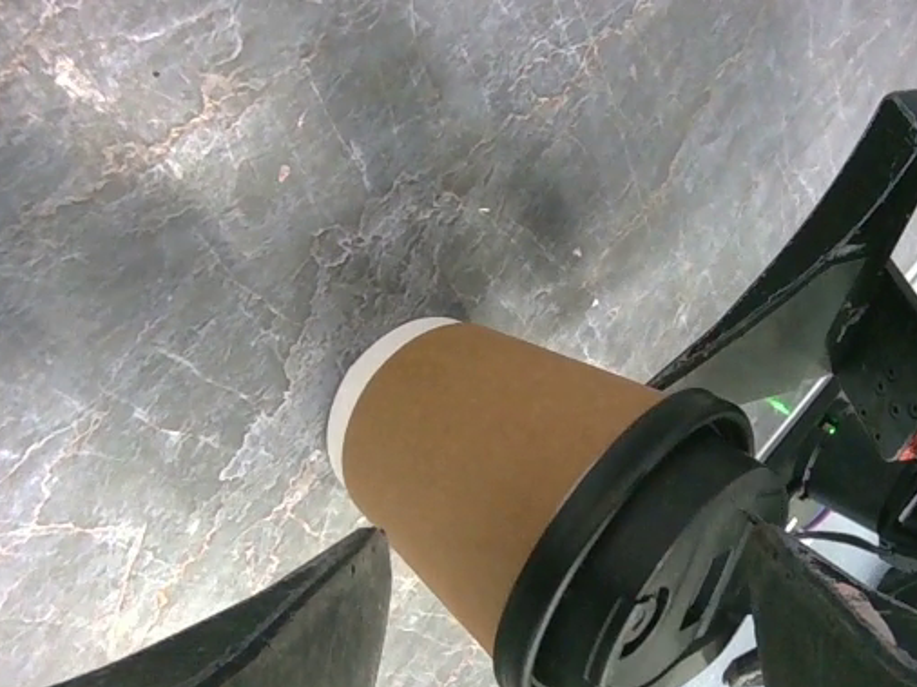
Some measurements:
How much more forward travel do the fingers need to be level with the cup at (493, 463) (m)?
0.029 m.
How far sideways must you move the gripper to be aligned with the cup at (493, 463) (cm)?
1.7 cm to the left.
